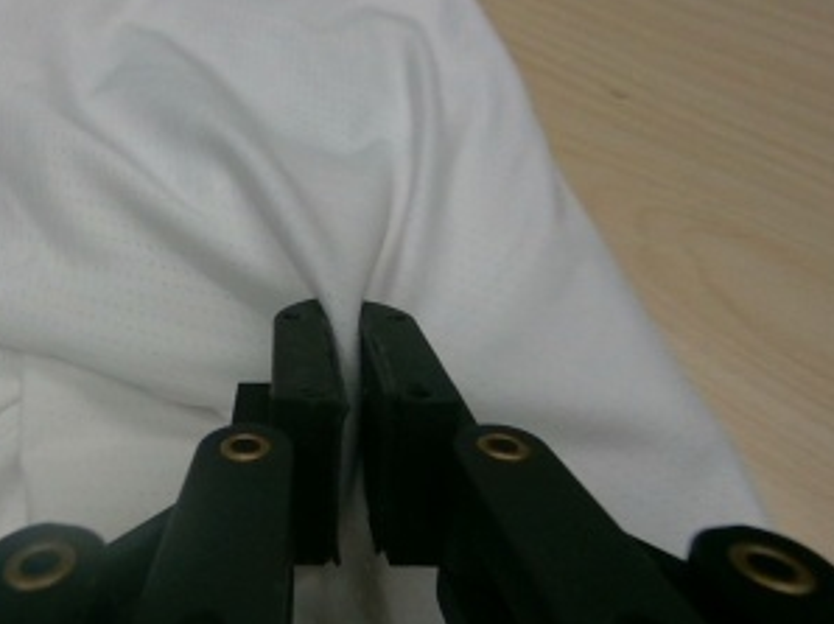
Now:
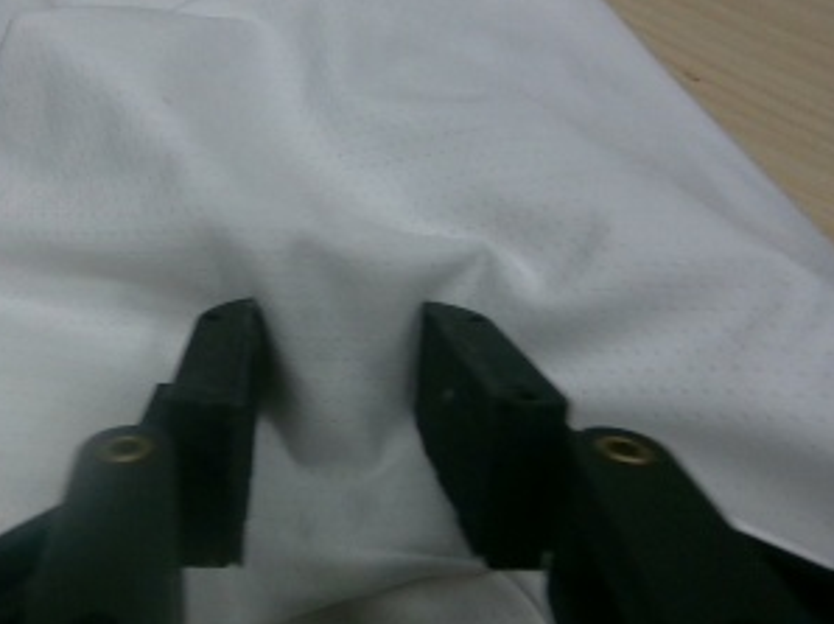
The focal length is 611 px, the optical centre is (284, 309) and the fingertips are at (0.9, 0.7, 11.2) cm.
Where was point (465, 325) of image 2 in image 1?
[385, 324]
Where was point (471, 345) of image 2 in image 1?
[381, 344]
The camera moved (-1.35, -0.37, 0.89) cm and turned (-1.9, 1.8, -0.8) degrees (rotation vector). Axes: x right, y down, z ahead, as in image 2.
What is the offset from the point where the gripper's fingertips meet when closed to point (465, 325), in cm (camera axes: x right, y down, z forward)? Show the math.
Same point in image 1: (385, 324)
Lens distortion: small
Corrected for the turn = (385, 324) rotated by (1.9, -1.8, 0.8) degrees = (365, 305)
Shift in x = 365 − 465 = -100 px
Pixels from centre = 365 − 284 = 81 px
Depth = (focal length × move right − pixels from centre × move ahead) ÷ shift = (611 × (-1.35) − 81 × 0.89) ÷ (-100) = (-824.85 − 72.09) ÷ (-100) = -896.94 ÷ (-100) = 9.0 cm
Right of the camera = (x − centre x) × depth ÷ focal length = (465 − 284) × 9.0 ÷ 611 = 2.7 cm
Down from the camera = (y − centre y) × depth ÷ focal length = (325 − 309) × 9.0 ÷ 611 = 0.2 cm
Offset = (right, down, depth) − fingertips = (2.7, 0.2, 9.0) − (0.9, 0.7, 11.2) = (1.8, -0.5, -2.2) cm
Between the fingers? maybe
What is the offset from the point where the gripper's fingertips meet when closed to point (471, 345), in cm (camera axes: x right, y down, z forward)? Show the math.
Same point in image 1: (381, 344)
Lens distortion: small
Corrected for the turn = (381, 344) rotated by (1.9, -1.8, 0.8) degrees = (361, 325)
Shift in x = 361 − 471 = -110 px
Pixels from centre = 361 − 284 = 77 px
Depth = (focal length × move right − pixels from centre × move ahead) ÷ shift = (611 × (-1.35) − 77 × 0.89) ÷ (-110) = (-824.85 − 68.53) ÷ (-110) = -893.38 ÷ (-110) = 8.1 cm
Right of the camera = (x − centre x) × depth ÷ focal length = (471 − 284) × 8.1 ÷ 611 = 2.5 cm
Down from the camera = (y − centre y) × depth ÷ focal length = (345 − 309) × 8.1 ÷ 611 = 0.5 cm
Offset = (right, down, depth) − fingertips = (2.5, 0.5, 8.1) − (0.9, 0.7, 11.2) = (1.6, -0.2, -3.1) cm
Between the fingers? maybe
